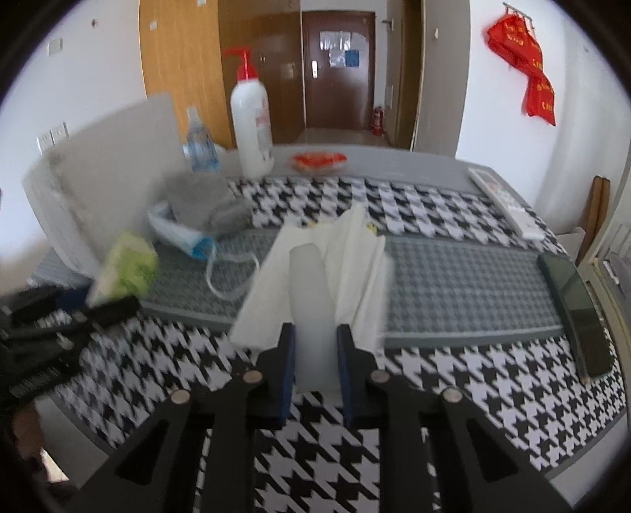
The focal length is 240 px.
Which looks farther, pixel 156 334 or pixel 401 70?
pixel 401 70

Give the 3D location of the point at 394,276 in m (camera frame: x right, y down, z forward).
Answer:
(0.065, 0.007, 0.193)

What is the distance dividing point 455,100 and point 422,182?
1.14m

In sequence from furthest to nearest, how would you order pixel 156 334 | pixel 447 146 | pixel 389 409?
pixel 447 146, pixel 156 334, pixel 389 409

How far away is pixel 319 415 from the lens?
0.395 ft

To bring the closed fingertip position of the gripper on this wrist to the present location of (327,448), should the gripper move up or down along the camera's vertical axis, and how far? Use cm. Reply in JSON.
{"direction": "down", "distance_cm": 6.2}

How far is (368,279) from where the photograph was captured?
0.18m

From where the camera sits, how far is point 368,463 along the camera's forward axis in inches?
3.84

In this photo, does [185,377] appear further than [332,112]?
No

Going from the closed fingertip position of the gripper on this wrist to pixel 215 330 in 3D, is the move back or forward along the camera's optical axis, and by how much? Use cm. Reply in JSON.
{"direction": "forward", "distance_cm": 3.2}

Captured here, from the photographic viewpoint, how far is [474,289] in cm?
17.9

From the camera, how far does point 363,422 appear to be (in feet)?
0.21

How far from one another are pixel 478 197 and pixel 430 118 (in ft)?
4.87

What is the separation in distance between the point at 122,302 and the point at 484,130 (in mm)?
1459

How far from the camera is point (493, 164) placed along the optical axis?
3.260 ft

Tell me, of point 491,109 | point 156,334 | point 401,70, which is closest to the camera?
point 156,334

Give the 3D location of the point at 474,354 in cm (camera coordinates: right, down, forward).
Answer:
(11.3, 6.1, 13.8)

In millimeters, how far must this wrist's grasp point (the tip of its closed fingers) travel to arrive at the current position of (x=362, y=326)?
38

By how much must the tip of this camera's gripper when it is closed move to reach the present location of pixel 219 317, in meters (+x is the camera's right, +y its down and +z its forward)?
(-0.074, 0.000, 0.040)

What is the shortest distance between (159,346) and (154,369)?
0.02m

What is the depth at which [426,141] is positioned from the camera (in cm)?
145.4

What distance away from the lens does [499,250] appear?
21.4cm

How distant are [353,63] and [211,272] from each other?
377.4 centimetres

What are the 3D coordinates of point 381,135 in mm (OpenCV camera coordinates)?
(947, -1939, 3058)

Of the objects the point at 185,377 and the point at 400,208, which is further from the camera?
the point at 400,208

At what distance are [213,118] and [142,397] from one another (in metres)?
1.48

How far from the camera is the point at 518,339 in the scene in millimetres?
139
